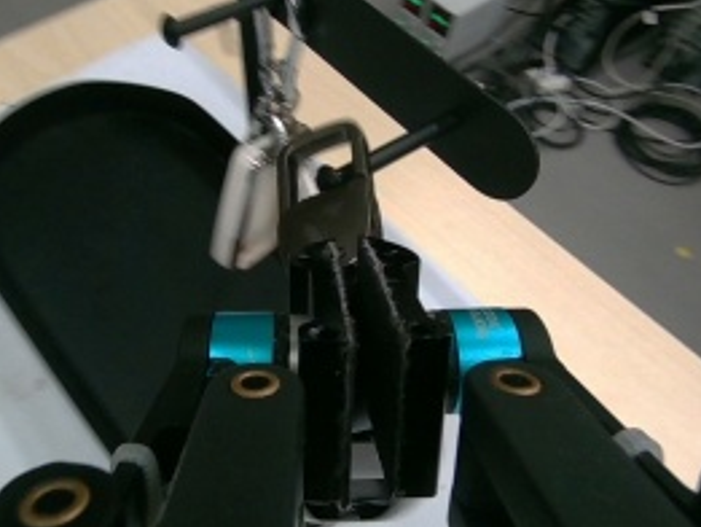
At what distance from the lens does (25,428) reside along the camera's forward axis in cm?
26.4

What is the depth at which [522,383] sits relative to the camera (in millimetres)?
76

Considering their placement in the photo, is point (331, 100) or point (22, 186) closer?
point (22, 186)

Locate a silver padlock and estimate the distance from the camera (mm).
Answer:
(248, 208), 226 mm

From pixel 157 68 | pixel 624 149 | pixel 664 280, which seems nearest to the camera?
pixel 157 68

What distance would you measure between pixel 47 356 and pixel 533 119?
1.235 meters

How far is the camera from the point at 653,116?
1.380 metres

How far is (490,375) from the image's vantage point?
7.6 centimetres

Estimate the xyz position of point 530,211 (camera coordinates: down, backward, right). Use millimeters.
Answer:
(-103, -1201, 351)

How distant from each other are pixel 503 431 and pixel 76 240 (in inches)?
12.14

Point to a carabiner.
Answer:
(280,36)

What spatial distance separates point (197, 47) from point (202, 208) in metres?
0.150

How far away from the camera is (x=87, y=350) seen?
28.7cm

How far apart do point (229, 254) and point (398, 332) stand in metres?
0.170

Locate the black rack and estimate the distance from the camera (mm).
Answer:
[417, 73], 152 mm

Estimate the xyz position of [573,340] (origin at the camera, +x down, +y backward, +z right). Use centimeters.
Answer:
(4.4, -35.1, 12.7)

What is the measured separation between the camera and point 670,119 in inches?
54.21

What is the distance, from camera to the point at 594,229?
3.921 ft

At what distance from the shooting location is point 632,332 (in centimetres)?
36.0

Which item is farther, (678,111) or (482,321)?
(678,111)
